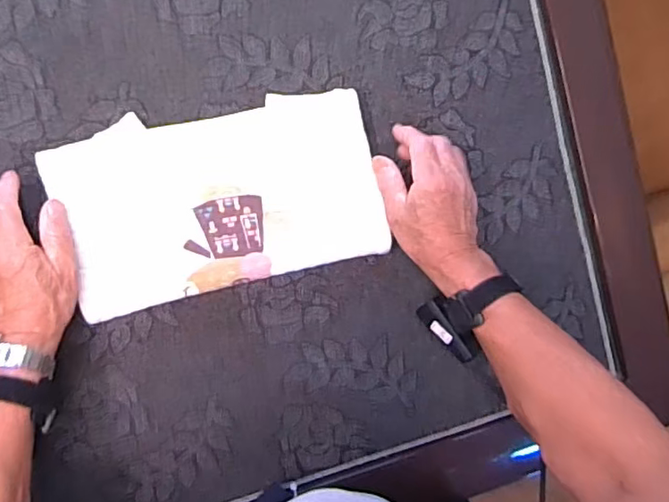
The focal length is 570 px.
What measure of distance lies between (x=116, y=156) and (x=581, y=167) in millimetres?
508

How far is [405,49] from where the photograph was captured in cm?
62.8

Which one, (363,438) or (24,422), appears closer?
(24,422)

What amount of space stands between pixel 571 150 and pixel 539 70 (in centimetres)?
9.8

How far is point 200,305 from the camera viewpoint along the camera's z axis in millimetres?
600

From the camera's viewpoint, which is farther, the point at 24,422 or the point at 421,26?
the point at 421,26

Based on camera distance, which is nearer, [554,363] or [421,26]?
[554,363]

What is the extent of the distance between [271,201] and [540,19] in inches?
14.59

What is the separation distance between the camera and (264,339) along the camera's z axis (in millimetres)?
614

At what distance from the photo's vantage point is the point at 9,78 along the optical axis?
558mm

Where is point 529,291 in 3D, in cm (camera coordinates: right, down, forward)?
(22.2, 4.6, 66.3)

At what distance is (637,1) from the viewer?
108.5cm

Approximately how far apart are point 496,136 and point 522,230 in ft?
0.37

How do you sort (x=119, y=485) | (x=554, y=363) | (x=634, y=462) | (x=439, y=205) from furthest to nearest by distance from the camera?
(x=119, y=485), (x=439, y=205), (x=554, y=363), (x=634, y=462)

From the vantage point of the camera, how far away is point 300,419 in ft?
2.06

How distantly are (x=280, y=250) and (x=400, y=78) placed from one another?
0.23 m

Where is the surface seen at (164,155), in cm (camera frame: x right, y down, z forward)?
(-17.0, -9.6, 56.9)

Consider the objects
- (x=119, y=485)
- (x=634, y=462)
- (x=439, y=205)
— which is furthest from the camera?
(x=119, y=485)

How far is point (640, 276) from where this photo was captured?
0.69 meters

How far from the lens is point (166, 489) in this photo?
0.60 metres

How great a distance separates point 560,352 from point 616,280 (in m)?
0.26

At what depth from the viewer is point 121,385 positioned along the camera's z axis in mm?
591

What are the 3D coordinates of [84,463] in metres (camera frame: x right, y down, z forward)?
(-0.261, 0.221, 0.587)
